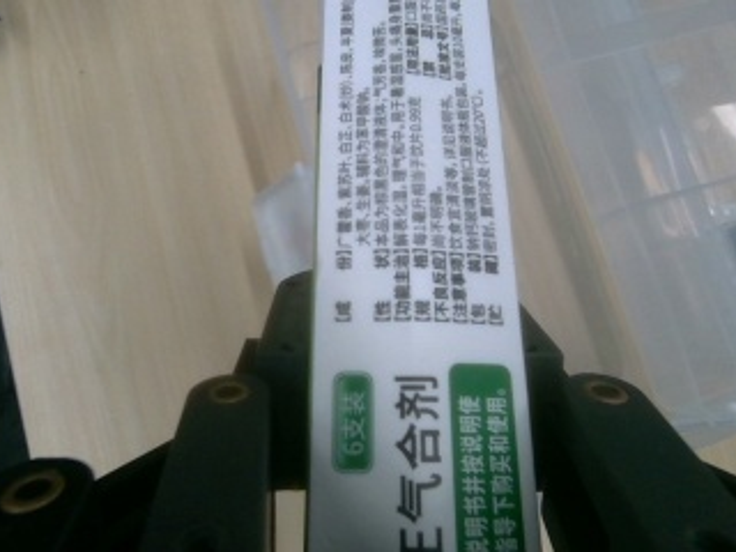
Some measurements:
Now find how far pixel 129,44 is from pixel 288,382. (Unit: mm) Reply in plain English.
Best guess: 359 mm.
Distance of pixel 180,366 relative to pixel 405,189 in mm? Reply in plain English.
About 280 mm apart.
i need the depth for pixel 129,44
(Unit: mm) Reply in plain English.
Pixel 129,44 sits about 345 mm away.
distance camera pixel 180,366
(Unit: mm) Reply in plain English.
320 mm or so.
